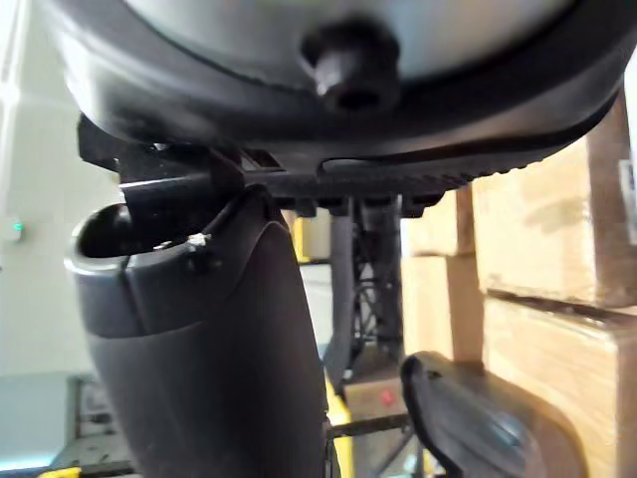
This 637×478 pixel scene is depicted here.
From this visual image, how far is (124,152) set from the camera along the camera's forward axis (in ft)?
0.21

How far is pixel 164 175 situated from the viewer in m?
0.06

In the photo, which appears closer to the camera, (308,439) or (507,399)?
(308,439)

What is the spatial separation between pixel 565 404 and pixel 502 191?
204 millimetres

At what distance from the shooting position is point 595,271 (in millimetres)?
232

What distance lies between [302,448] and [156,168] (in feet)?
0.24

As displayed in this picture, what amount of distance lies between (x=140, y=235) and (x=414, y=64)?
0.06m

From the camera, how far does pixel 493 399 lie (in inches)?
12.24

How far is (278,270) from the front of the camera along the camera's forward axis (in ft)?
0.23

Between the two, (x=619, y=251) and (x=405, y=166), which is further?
(x=619, y=251)

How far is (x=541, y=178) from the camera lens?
27.2 centimetres

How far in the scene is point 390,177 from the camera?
78 mm

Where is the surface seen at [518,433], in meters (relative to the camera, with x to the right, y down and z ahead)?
(0.178, 0.175, 0.275)

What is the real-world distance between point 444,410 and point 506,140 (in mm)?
411

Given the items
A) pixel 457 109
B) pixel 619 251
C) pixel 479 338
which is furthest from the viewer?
pixel 479 338

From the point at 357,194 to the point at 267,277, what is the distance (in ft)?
0.13

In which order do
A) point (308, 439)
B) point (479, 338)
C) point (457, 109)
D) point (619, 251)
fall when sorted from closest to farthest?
point (457, 109) < point (308, 439) < point (619, 251) < point (479, 338)

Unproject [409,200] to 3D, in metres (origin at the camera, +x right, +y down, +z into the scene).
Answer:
(0.028, -0.014, 0.099)

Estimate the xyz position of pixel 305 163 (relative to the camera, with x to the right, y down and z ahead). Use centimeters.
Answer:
(-0.5, -1.8, 7.0)

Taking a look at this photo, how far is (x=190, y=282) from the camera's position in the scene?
5.1 centimetres

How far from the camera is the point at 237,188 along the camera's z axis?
0.226ft

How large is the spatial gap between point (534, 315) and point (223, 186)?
1.060 feet

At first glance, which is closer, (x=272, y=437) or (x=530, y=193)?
(x=272, y=437)
